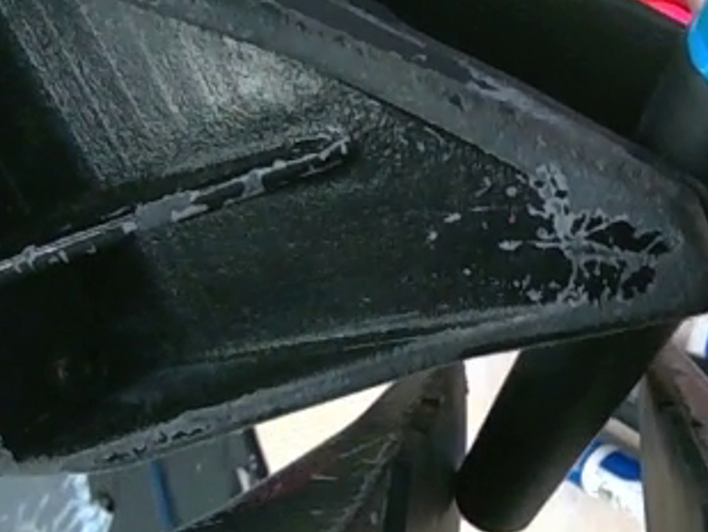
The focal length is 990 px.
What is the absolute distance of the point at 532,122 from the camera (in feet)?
0.278

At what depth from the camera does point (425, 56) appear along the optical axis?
88 millimetres

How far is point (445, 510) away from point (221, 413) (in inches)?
1.01

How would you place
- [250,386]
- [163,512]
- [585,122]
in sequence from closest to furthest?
[585,122], [250,386], [163,512]

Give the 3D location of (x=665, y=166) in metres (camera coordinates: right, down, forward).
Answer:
(0.028, -0.009, 0.085)

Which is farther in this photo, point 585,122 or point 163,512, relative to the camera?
point 163,512

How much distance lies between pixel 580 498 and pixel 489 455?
181mm

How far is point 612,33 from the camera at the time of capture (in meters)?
0.106

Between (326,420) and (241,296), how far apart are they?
0.292 meters

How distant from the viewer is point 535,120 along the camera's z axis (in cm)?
8.5

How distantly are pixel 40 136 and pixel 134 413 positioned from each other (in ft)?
0.103

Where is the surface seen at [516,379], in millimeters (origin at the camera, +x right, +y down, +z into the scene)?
(19, 13, 112)

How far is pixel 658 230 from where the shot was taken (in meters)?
0.084

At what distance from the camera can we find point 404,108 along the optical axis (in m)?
0.088

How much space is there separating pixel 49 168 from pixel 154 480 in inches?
15.36

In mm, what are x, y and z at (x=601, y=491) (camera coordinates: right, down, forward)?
(67, 61, 262)

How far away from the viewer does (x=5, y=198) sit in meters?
0.119

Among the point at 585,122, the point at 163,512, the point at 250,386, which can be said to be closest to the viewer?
the point at 585,122

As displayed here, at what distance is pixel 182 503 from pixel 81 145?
376mm

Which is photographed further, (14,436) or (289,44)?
(14,436)

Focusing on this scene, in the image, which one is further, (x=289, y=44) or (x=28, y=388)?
(x=28, y=388)

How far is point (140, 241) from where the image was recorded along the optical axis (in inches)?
4.50

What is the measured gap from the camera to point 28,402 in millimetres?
119
